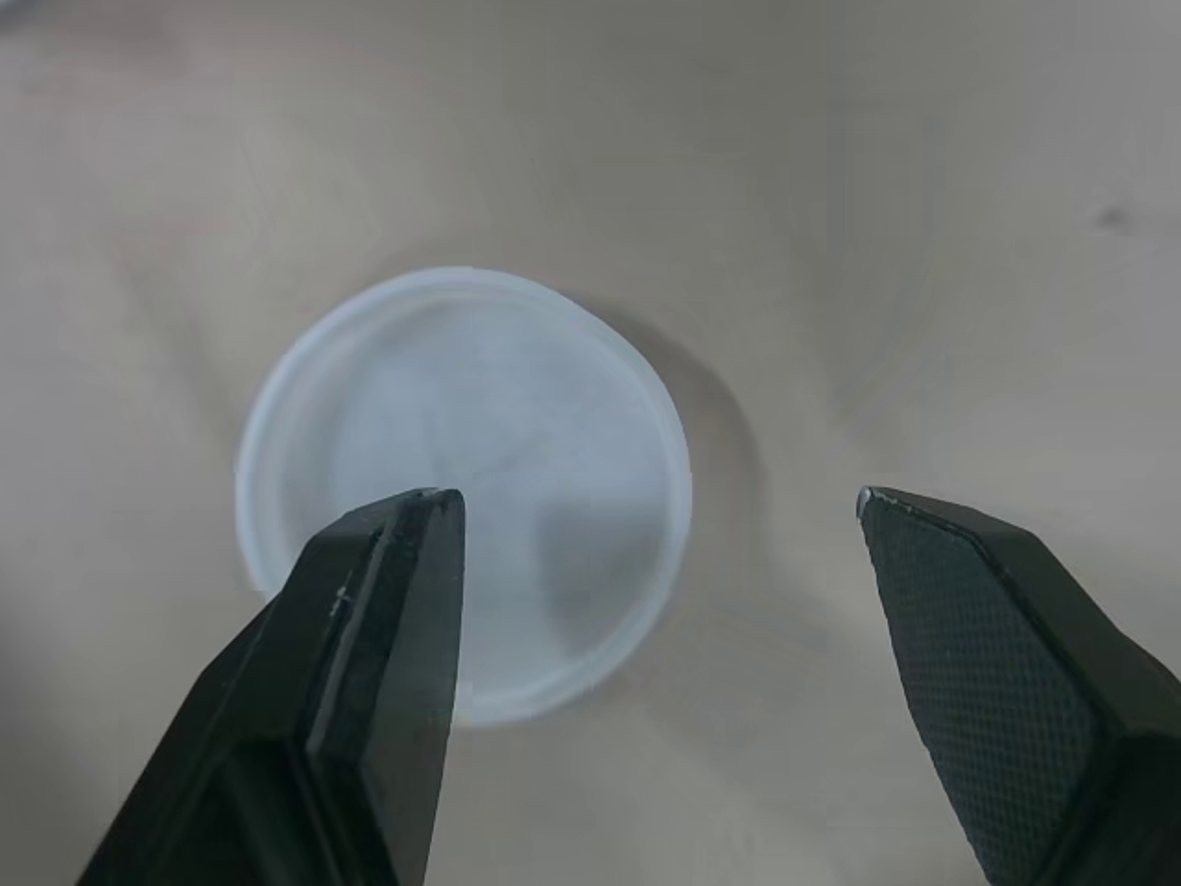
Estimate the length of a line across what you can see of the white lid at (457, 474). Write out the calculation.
True size ≈ 6.8 cm
Endpoints: (282, 359), (660, 608)
Size in the image = √((660 − 282)² + (608 − 359)²) = 453 px
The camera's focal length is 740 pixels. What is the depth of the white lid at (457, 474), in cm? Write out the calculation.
Depth = focal length × true size ÷ size in the image = 740 × 6.8 ÷ 453 = 11.1 cm
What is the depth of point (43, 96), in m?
0.121
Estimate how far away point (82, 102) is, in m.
0.120
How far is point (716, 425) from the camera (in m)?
0.110
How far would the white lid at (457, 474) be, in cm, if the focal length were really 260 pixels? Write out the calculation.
Depth = focal length × true size ÷ size in the image = 260 × 6.8 ÷ 453 = 3.9 cm
